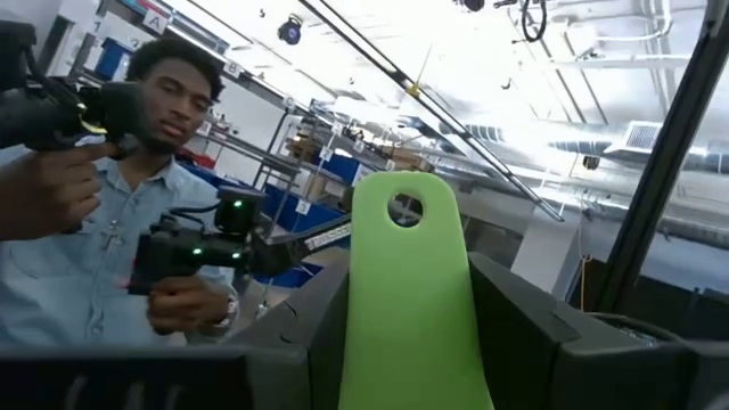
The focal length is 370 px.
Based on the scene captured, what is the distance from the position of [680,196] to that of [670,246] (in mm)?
624

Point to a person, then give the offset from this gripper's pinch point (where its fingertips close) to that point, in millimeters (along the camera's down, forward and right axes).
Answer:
[149,171], offset (-81, 518, -380)

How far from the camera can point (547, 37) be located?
9.170 feet

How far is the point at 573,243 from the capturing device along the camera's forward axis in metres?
4.72

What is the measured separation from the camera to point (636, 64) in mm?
2637

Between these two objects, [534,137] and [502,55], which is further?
[534,137]

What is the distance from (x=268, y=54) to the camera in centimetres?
430.4

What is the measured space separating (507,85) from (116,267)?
144.92 inches

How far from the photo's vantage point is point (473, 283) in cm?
9.2

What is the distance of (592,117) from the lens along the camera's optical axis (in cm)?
358.3

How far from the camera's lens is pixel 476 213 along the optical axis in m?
5.16

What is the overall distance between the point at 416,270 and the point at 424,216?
0.050 feet

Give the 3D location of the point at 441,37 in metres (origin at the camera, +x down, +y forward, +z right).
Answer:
(-1.498, 3.220, 0.663)

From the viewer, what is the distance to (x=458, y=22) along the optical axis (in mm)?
2951

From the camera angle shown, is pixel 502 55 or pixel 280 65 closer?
pixel 502 55

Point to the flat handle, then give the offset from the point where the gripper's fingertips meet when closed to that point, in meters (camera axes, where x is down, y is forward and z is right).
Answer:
(401,308), offset (0.005, -0.021, -0.002)

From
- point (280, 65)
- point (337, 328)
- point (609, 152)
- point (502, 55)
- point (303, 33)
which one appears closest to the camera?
point (337, 328)

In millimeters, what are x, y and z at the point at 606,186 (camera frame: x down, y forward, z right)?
(-250, 4238, 2789)

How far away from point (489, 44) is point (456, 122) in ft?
4.02
